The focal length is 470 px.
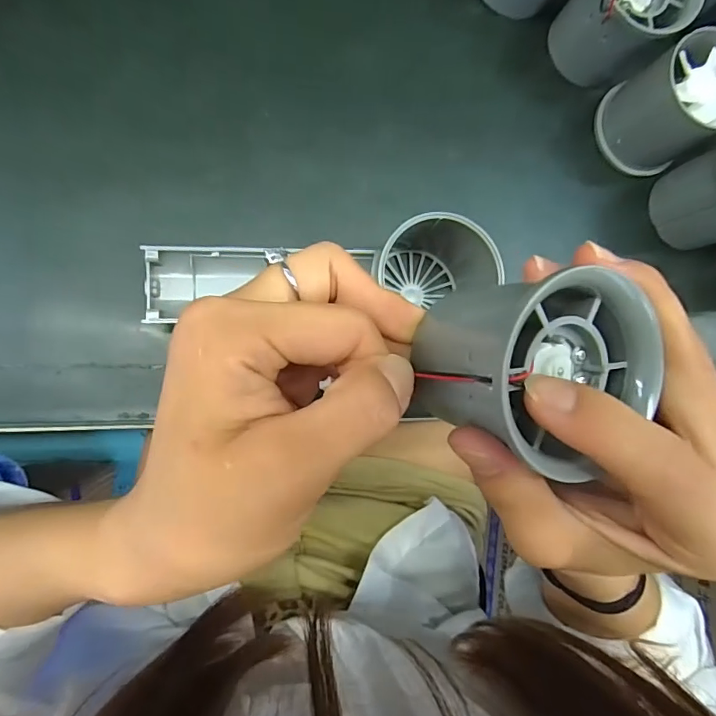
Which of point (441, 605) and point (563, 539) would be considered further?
point (441, 605)

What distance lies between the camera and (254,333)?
0.116 meters

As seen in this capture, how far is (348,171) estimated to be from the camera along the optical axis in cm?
25.0

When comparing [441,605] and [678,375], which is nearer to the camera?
[678,375]

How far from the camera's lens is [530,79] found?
0.270 m

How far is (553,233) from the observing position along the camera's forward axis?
0.274m

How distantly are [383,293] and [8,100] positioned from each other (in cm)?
22.1

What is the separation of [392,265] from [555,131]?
5.12 inches

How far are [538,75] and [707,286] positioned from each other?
0.167 meters

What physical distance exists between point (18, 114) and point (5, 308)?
0.095 meters

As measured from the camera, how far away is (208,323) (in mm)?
116

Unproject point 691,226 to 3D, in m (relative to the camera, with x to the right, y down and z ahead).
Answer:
(0.190, -0.075, 0.267)

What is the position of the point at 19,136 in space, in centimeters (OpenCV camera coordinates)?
(-16.6, -10.8, 23.0)

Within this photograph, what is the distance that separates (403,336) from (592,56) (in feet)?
0.706

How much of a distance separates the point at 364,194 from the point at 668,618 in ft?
0.932

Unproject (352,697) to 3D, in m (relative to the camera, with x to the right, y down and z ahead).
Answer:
(-0.003, 0.171, 0.234)

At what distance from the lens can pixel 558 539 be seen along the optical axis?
14.0 cm

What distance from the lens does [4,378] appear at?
8.64 inches

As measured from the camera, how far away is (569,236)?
0.276 m

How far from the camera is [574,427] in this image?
0.114 metres

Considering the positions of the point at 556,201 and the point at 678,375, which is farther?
the point at 556,201

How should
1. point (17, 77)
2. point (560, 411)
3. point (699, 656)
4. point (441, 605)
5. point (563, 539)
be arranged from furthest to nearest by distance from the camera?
1. point (441, 605)
2. point (699, 656)
3. point (17, 77)
4. point (563, 539)
5. point (560, 411)

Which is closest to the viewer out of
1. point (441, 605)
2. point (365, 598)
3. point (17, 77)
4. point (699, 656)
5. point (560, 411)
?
point (560, 411)
